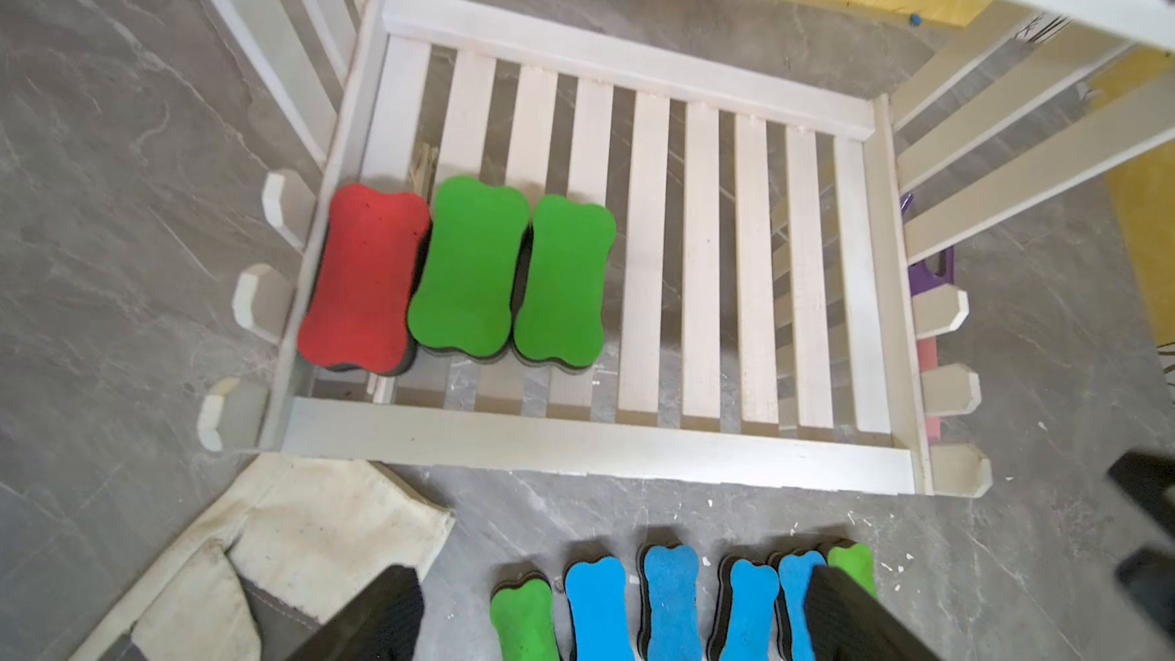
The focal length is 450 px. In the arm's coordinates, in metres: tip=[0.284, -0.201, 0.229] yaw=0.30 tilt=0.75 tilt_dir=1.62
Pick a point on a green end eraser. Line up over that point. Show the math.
Green end eraser: pixel (574, 232)
Going straight down, the gripper lands at: (534, 502)
Error right in the picture ≈ 0.003 m
Error up in the picture ≈ 0.116 m
Picture right, in the arm's axes = (cos(yaw), sin(yaw)) = (cos(0.30), sin(0.30)) = (0.955, 0.296)
Picture up, in the arm's axes = (-sin(yaw), cos(yaw)) = (-0.296, 0.955)
Move = error right · picture right + error up · picture up = 0.003 · (0.955, 0.296) + 0.116 · (-0.296, 0.955) = (-0.031, 0.112) m
New position = tip + move = (0.284, -0.201) + (-0.031, 0.112) = (0.253, -0.089) m
Length of the move = √((-0.031)² + 0.112²) = 0.116 m
Lined up already (within 0.02 m)? 0.116 ≥ 0.02, so no
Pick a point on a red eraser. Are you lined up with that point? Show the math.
Red eraser: pixel (378, 226)
Going straight down, the gripper lands at: (534, 502)
Error right in the picture ≈ -0.075 m
Error up in the picture ≈ 0.110 m
Picture right, in the arm's axes = (cos(yaw), sin(yaw)) = (cos(0.30), sin(0.30)) = (0.955, 0.296)
Picture up, in the arm's axes = (-sin(yaw), cos(yaw)) = (-0.296, 0.955)
Move = error right · picture right + error up · picture up = -0.075 · (0.955, 0.296) + 0.110 · (-0.296, 0.955) = (-0.104, 0.083) m
New position = tip + move = (0.284, -0.201) + (-0.104, 0.083) = (0.180, -0.118) m
Length of the move = √((-0.104)² + 0.083²) = 0.133 m
Lined up (within 0.02 m)? 0.133 ≥ 0.02, so no
